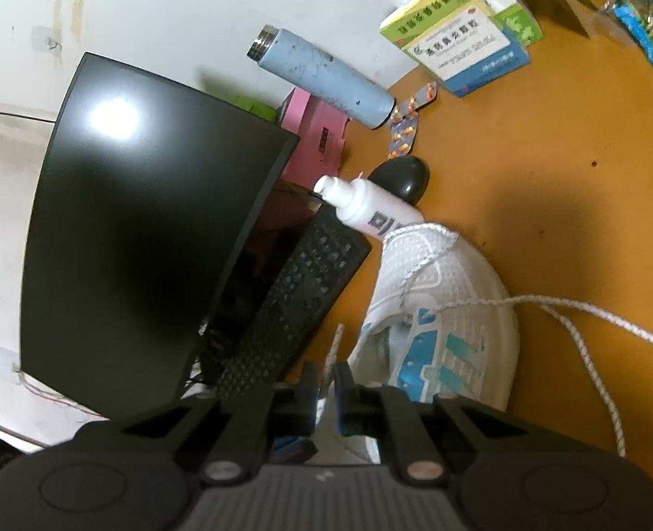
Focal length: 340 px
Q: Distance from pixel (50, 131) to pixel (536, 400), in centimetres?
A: Roughly 108.6 centimetres
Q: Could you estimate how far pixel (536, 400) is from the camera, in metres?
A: Roughly 0.174 metres
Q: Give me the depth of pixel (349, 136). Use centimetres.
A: Roughly 55.2 centimetres
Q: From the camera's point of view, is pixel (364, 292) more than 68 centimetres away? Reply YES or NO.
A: NO
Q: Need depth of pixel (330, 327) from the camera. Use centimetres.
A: Roughly 40.2 centimetres
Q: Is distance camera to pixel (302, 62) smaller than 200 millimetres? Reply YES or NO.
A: NO
